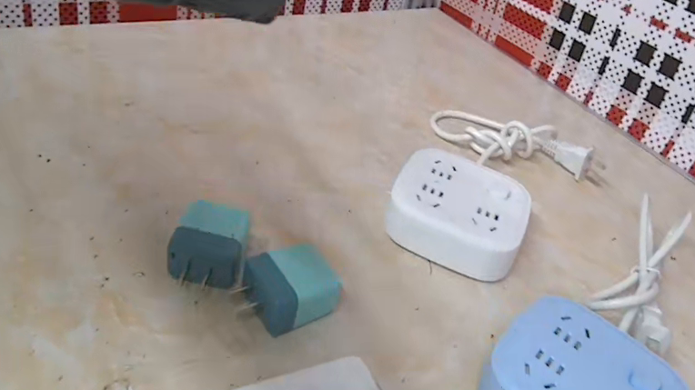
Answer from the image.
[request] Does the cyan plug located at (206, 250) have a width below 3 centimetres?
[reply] no
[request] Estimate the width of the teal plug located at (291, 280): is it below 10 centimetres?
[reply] yes
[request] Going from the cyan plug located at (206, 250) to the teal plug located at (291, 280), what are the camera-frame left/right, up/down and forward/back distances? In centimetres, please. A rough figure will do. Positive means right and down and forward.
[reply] 5, 1, -1
